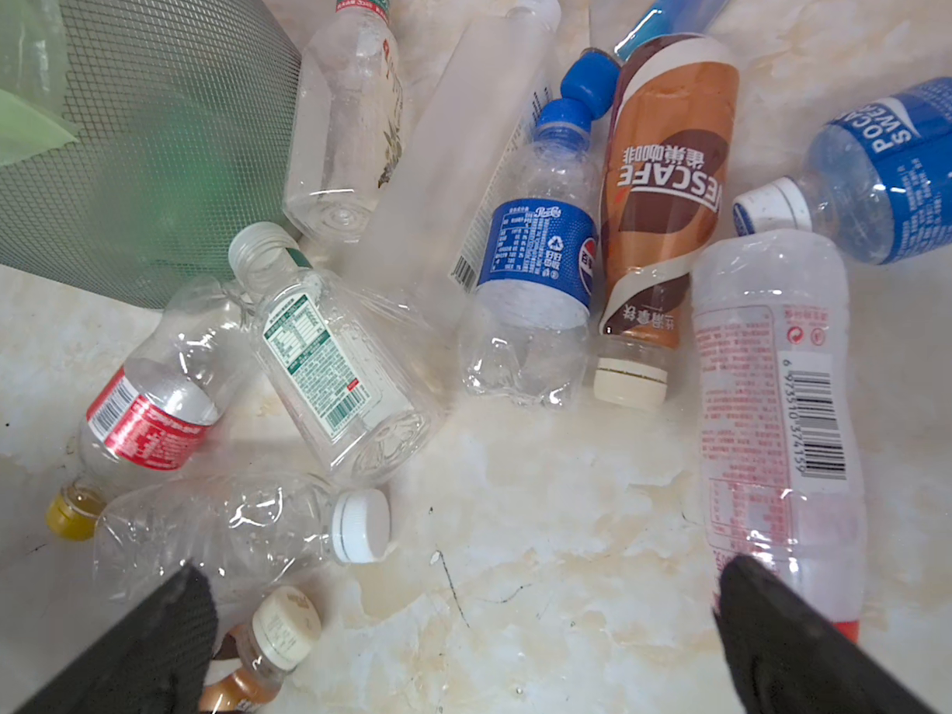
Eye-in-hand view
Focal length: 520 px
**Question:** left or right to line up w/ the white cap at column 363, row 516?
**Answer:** left

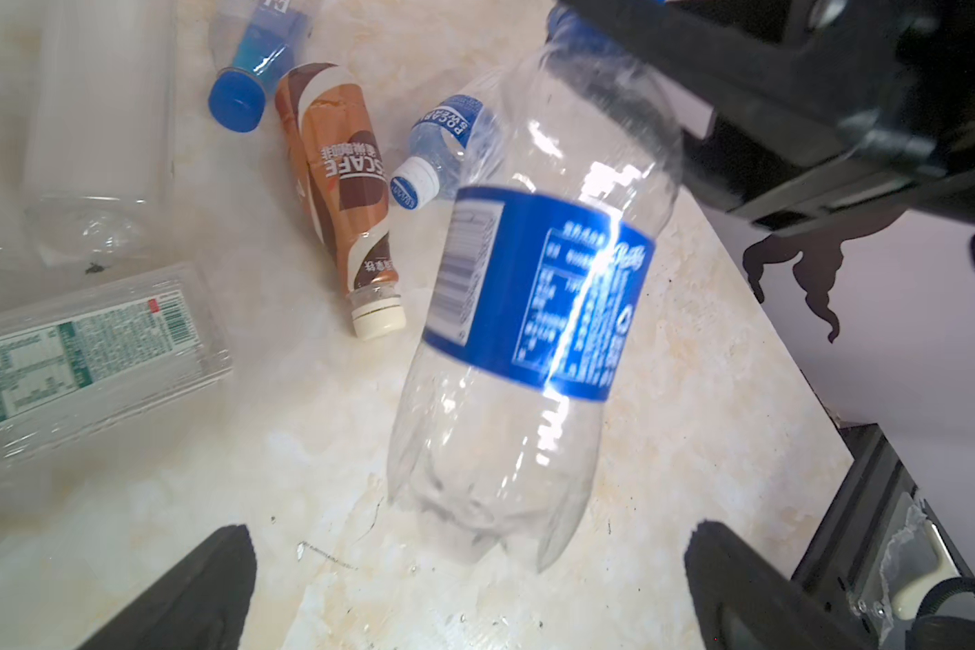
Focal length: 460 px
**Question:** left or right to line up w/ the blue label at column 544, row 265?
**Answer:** right

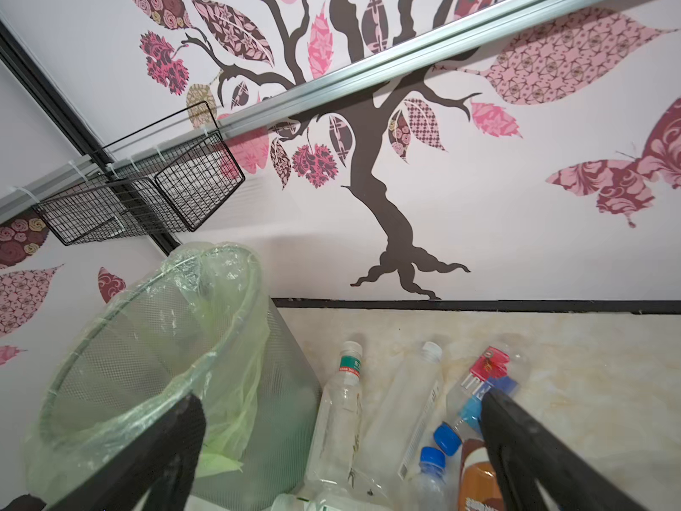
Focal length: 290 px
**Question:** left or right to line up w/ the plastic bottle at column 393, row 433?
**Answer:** right

